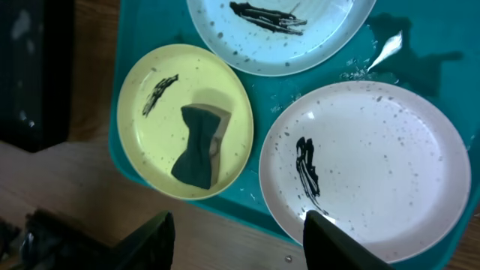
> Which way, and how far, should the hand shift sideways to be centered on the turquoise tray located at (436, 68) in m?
I need to move sideways to line up with the turquoise tray located at (436, 68), and the move is 0.183 metres right.
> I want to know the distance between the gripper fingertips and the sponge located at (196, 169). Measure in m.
Right now, the sponge located at (196, 169) is 0.194 metres from the gripper tips.
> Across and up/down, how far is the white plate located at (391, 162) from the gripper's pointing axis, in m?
Aligning the claw with the white plate located at (391, 162) in the end effector's frame takes 0.155 metres right and 0.057 metres down.
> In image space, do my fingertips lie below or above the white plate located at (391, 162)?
In the photo, the fingertips are below the white plate located at (391, 162).
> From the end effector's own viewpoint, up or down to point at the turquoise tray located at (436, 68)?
The gripper, to aim squarely at the turquoise tray located at (436, 68), must move in the image up.
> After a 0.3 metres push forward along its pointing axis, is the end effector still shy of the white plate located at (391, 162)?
No
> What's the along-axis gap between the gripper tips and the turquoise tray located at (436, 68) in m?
Measured along the approach axis, the fingertips are short of the turquoise tray located at (436, 68) by 0.158 metres.
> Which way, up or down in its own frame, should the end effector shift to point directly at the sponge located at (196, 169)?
For pointing at the sponge located at (196, 169), the required vertical shift in the gripper frame is down.
